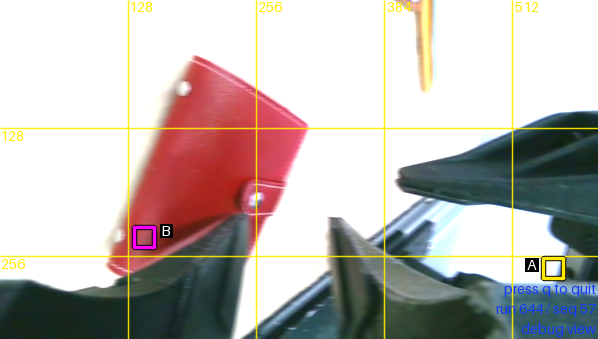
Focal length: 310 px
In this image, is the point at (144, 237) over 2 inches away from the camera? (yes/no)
yes

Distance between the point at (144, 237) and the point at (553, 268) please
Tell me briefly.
Roughly 26.1 inches.

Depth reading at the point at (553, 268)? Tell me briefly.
Depth: 20.9 inches.

